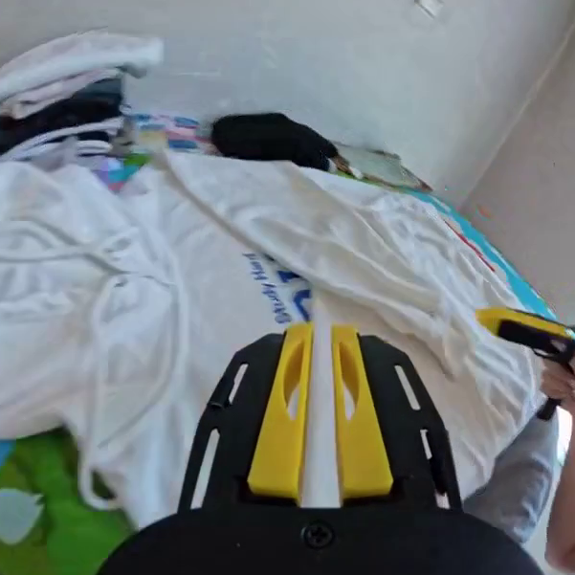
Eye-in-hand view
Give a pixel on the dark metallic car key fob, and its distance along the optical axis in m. no dark metallic car key fob in view
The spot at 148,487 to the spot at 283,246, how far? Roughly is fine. ~0.32 m
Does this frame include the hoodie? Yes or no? yes
